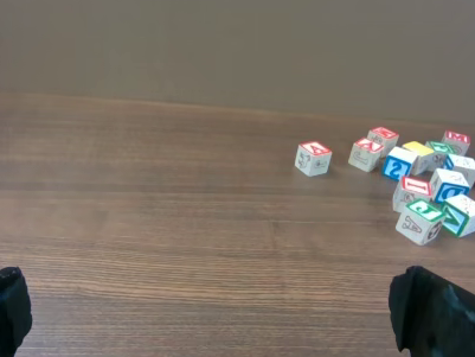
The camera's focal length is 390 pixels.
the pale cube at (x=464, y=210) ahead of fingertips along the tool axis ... 25 cm.
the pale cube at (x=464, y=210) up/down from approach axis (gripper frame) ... 15 cm down.
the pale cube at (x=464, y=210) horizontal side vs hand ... Right.
